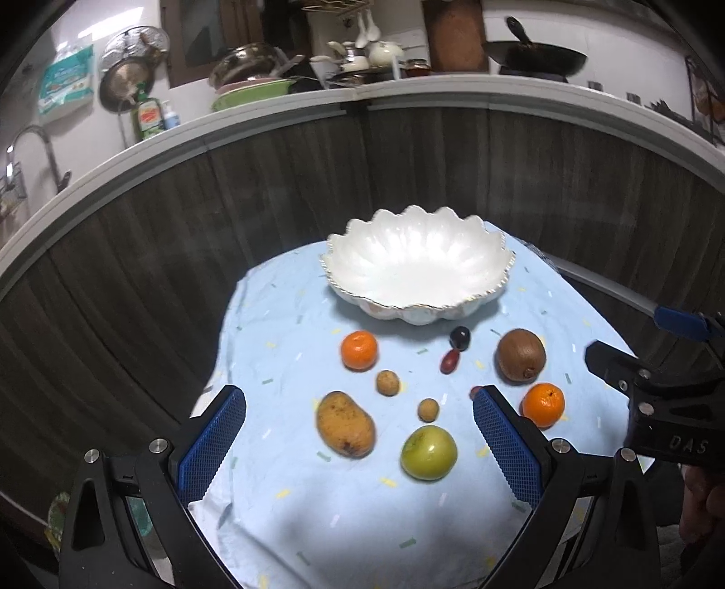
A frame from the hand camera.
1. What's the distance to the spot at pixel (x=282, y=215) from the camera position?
~642 mm.
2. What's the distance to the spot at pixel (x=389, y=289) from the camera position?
~427 mm.
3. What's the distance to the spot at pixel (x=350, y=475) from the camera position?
~227 mm.
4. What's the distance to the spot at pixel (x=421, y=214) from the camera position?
~497 mm.
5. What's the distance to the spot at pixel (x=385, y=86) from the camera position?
~529 mm.
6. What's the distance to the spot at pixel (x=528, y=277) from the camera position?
~405 mm.
